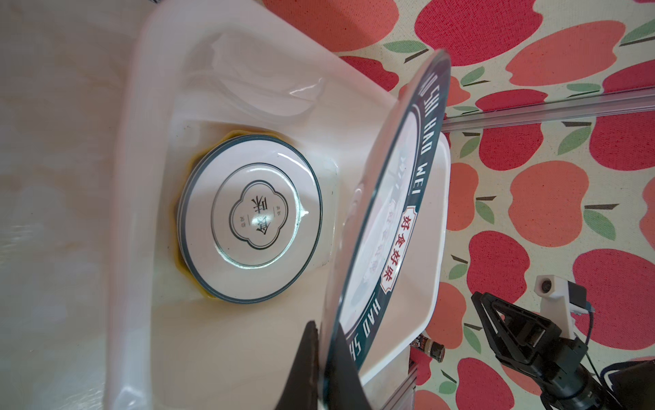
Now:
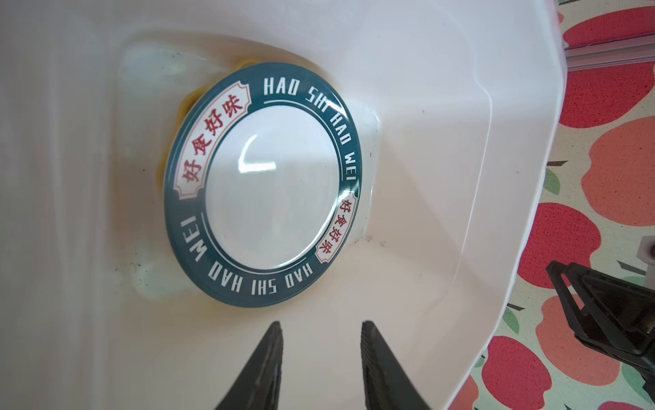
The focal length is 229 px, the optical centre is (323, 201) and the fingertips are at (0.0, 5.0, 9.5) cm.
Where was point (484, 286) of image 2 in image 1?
[416, 291]
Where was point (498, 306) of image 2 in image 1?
[426, 306]
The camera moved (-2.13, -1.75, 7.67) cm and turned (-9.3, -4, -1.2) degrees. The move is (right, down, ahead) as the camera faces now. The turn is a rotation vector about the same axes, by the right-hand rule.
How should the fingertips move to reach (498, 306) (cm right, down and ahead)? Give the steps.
Same point in image 1: (426, 306)
Lens distortion: small
Corrected for the turn = (426, 306) rotated by (9.3, 4, 1.2) degrees = (437, 269)
Disparity in x = 437 - 498 = -61 px
Pixels from centre = 437 - 323 = 114 px
Depth = (focal length · move right - pixels from centre · move ahead) / disparity = (229 · (-2.13) - 114 · 7.67) / (-61) = (-487.77 - 874.38) / (-61) = -1362.15 / (-61) = 22.3 cm
Right of the camera ≈ 17.1 cm
Down from the camera ≈ 9.6 cm
From the fingertips = (right, down, depth) - fingertips = (17.1, 9.6, 22.3) - (0.0, 5.0, 9.5) = (17.1, 4.6, 12.8) cm
If I closed now, would that point be between the fingertips? no
